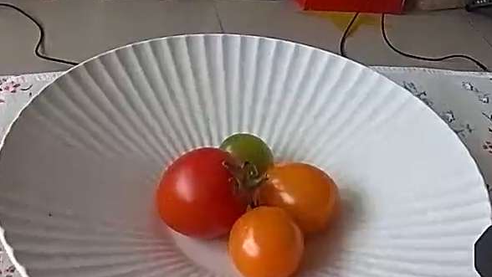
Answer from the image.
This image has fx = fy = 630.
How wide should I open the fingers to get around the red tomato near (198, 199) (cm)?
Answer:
3.4
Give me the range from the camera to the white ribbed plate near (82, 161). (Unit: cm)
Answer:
26.3
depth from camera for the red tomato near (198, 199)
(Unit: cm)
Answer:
24.6
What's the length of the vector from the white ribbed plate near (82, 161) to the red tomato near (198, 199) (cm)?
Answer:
5.8
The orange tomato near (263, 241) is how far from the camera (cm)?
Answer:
23.7
